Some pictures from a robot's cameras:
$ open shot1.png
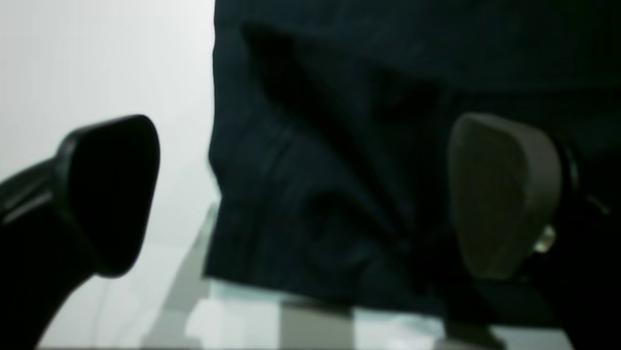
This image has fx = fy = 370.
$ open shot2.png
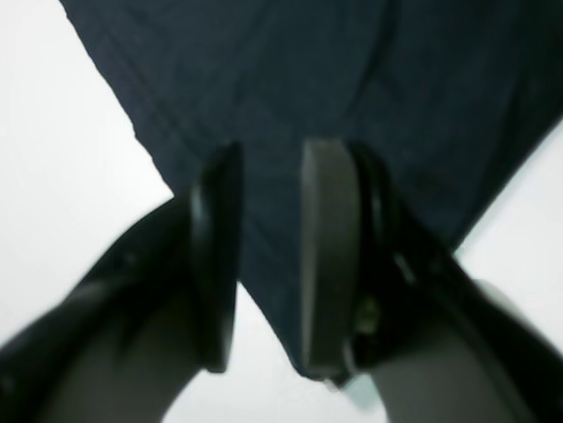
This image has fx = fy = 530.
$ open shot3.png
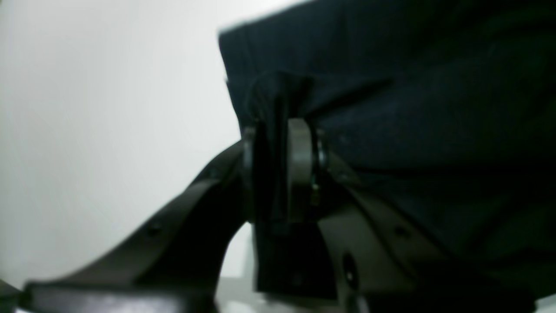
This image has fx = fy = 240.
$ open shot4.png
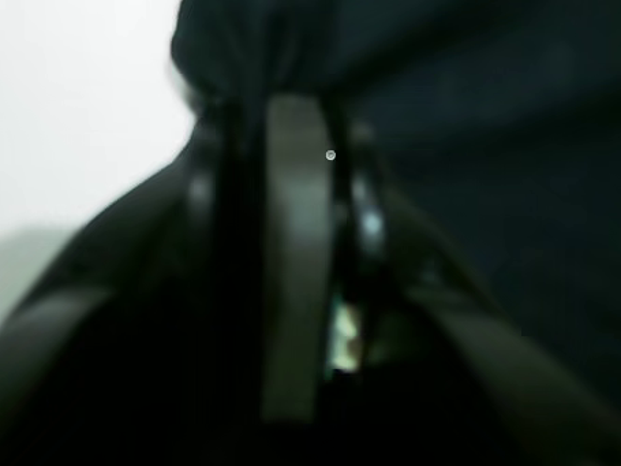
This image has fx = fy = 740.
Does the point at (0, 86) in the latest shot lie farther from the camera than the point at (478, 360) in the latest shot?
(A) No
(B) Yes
B
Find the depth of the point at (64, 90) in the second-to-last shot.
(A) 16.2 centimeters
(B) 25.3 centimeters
B
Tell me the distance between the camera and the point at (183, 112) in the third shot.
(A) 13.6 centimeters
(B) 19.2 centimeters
B
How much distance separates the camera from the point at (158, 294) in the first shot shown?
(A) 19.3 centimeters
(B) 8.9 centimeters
A
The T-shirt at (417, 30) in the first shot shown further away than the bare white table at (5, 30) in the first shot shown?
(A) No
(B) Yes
A
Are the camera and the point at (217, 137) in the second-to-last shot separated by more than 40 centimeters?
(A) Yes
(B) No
B
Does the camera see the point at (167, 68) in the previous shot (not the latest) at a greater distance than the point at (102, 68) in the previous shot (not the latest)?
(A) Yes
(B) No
B
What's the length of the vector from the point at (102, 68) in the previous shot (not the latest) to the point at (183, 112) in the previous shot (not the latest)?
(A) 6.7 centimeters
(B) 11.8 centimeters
B
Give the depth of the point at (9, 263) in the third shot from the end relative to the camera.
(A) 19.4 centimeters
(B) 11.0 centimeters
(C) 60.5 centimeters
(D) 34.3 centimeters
D
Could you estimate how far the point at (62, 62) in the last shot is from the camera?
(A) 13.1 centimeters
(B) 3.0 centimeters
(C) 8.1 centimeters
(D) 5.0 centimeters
A
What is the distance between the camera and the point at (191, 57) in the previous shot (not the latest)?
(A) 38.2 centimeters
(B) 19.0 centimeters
B
